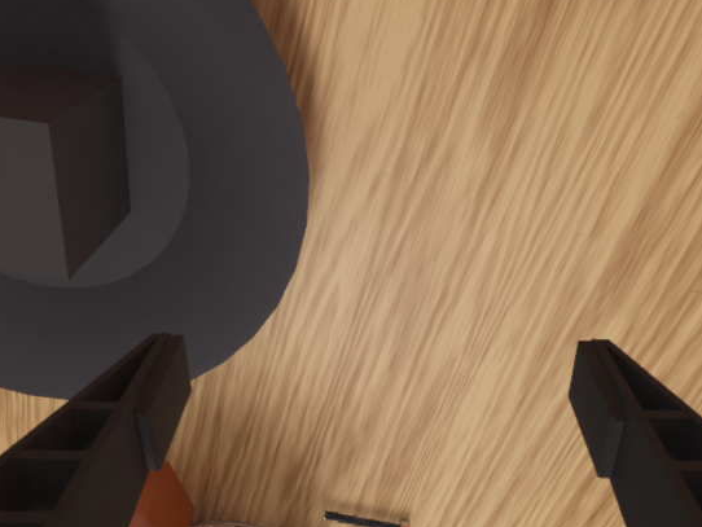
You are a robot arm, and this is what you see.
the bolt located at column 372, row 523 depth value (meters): 0.240
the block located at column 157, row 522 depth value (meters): 0.226
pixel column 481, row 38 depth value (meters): 0.159
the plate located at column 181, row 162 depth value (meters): 0.179
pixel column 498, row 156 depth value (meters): 0.173
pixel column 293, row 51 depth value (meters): 0.166
